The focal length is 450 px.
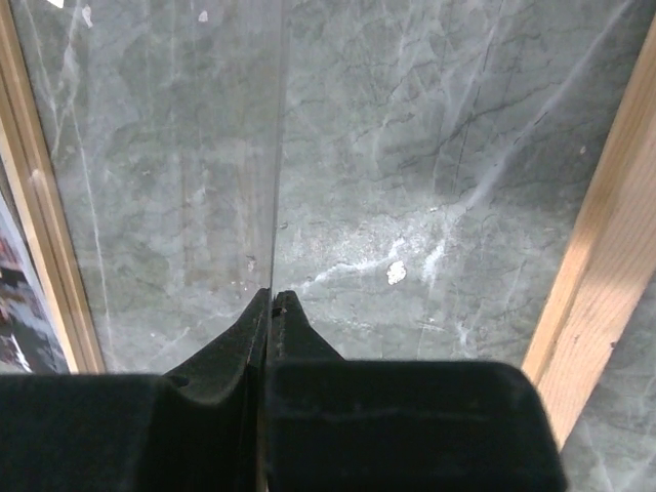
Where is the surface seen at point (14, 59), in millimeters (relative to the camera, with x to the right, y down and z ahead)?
(-185, -110, 246)

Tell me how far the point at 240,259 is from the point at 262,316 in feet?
0.405

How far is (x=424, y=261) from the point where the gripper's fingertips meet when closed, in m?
0.066

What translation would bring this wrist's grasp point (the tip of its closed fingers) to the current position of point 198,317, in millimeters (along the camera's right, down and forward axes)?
(-65, 27, 126)

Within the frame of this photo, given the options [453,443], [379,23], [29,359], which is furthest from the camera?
[29,359]

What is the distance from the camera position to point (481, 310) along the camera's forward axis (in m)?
0.180

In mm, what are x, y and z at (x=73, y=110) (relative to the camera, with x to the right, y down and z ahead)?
(-149, -79, 247)

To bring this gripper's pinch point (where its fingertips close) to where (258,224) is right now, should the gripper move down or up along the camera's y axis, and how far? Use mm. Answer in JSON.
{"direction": "up", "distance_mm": 28}

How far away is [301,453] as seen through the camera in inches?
1.18

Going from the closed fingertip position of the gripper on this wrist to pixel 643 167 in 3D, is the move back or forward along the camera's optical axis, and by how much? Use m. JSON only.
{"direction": "back", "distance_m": 0.027}

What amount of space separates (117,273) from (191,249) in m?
0.086

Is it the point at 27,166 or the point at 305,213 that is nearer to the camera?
the point at 305,213

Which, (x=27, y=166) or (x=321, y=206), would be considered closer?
(x=321, y=206)

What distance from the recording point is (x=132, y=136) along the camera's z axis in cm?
23.3

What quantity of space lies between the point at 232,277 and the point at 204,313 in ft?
0.141

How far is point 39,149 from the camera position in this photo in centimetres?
27.5

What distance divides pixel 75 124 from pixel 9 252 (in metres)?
0.185

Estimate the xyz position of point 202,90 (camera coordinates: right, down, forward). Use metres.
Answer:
(-0.057, -0.071, 0.198)

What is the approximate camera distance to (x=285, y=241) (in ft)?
0.698

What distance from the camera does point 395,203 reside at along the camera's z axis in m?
0.178

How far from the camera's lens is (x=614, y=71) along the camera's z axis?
0.129 metres

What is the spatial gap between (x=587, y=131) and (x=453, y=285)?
0.072 m

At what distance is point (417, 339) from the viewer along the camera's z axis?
201 mm

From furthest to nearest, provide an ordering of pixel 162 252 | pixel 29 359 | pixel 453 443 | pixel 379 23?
pixel 29 359
pixel 162 252
pixel 379 23
pixel 453 443

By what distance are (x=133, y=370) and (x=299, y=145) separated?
263mm

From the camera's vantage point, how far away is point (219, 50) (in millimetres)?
185

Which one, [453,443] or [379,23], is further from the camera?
[379,23]
